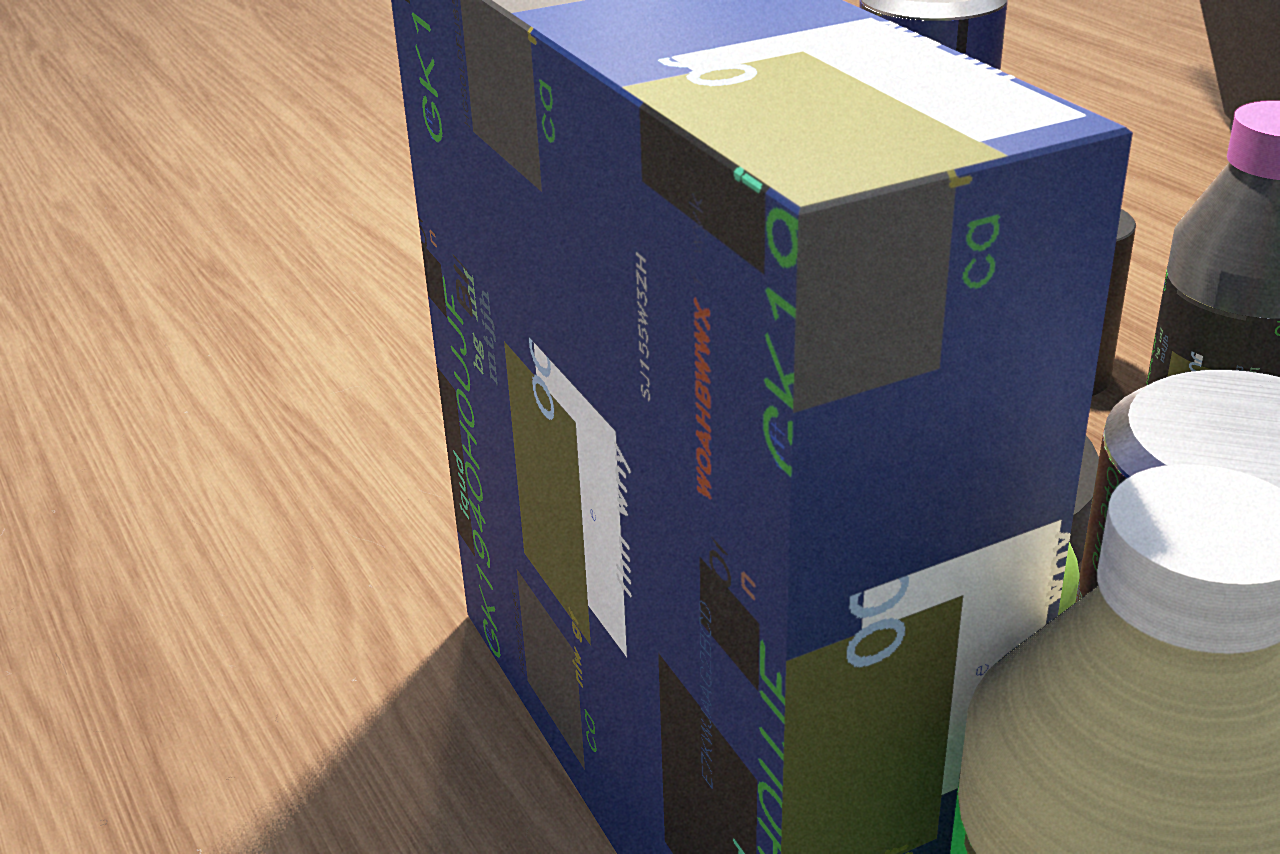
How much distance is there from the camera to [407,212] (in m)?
0.70

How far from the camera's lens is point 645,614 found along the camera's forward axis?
29.9cm

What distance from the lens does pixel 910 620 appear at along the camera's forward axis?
0.824 ft

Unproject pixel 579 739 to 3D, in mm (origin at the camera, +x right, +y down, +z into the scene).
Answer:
(-15, 79, 370)

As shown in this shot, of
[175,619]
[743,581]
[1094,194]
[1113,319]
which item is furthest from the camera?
[1113,319]

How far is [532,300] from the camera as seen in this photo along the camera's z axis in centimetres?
31.0

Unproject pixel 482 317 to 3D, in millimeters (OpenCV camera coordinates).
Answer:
(-37, -26, 348)

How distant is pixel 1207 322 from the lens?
44.2 cm

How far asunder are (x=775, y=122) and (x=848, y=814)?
0.13m

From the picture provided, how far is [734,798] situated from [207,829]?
0.17m

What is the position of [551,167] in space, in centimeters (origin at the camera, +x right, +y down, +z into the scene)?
(-1.7, -5.0, 27.9)

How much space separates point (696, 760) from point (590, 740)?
0.07 meters

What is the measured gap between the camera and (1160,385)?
0.29 metres

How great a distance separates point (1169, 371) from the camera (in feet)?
1.51

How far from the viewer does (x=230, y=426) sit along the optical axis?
0.55m

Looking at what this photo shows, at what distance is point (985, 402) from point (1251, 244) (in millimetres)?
235

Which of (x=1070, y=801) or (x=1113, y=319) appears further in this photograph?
(x=1113, y=319)

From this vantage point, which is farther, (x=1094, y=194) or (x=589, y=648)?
(x=589, y=648)

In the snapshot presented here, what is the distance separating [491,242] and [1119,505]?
15.7 cm

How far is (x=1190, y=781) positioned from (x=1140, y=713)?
12mm

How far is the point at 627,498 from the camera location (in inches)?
11.41

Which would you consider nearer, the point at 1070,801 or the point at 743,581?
the point at 1070,801

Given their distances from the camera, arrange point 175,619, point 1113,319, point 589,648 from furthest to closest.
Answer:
1. point 1113,319
2. point 175,619
3. point 589,648
